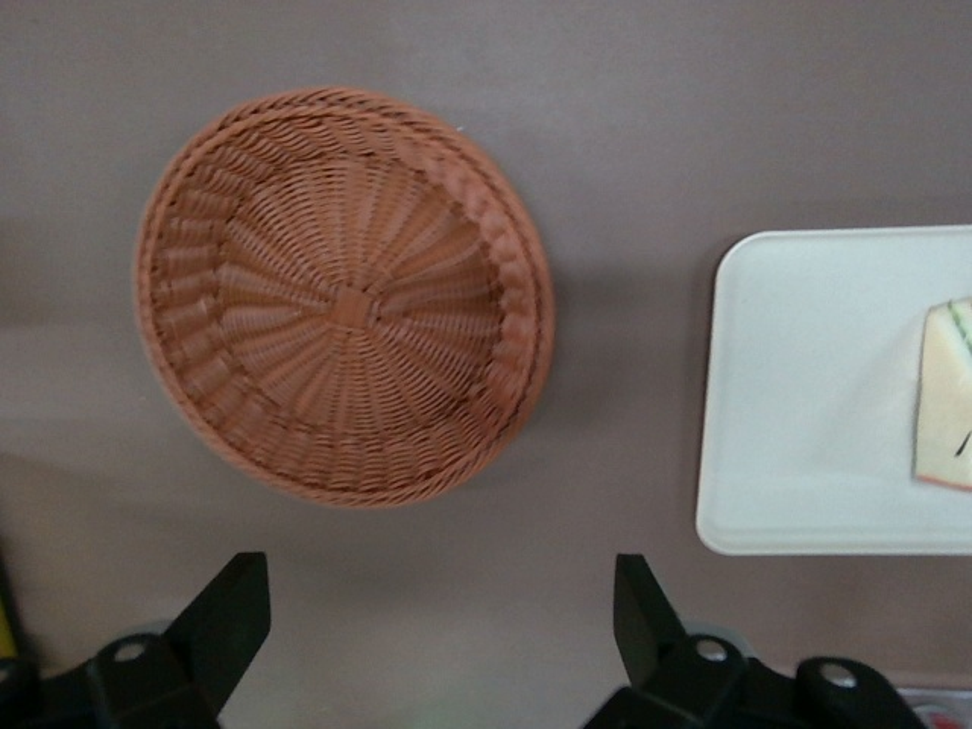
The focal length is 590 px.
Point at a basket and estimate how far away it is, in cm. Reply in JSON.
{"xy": [345, 292], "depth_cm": 44.1}
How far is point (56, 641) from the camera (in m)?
0.591
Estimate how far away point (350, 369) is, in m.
0.461
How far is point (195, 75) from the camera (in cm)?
41.1
